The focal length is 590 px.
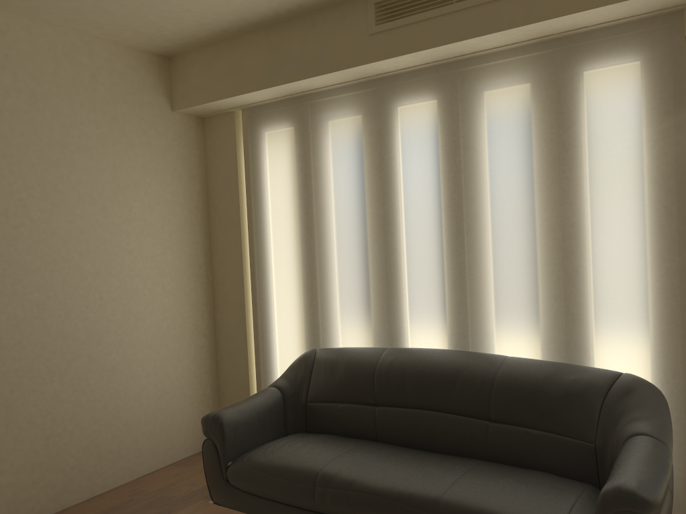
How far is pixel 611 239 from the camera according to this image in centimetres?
305

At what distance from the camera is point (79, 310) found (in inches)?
149

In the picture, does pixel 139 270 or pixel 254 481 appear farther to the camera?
pixel 139 270

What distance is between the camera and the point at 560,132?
3.16 metres

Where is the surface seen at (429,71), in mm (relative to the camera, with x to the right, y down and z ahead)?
(521, -1115, 3564)

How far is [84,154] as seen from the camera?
12.6 ft

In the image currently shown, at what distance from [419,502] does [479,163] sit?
187cm

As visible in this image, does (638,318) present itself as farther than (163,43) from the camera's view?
No

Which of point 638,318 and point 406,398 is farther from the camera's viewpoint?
point 406,398

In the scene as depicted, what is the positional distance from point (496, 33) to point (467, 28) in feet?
0.51

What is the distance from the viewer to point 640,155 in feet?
9.69

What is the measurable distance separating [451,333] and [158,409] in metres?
2.20

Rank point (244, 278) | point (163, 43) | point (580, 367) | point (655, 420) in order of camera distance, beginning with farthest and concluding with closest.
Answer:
point (244, 278) > point (163, 43) > point (580, 367) > point (655, 420)

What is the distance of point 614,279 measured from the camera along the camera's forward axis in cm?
305

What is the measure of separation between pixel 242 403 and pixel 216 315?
53.6 inches

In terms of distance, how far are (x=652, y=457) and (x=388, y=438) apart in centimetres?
138

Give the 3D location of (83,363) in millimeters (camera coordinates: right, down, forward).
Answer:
(-1662, 680, 3804)

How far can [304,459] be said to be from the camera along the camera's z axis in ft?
10.0

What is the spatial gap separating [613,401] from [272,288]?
242cm

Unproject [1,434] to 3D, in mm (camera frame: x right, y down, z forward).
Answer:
(-1942, 1012, 3380)

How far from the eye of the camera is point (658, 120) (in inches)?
114

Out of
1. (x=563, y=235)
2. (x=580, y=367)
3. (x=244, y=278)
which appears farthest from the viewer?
(x=244, y=278)

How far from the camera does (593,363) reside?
10.3 feet
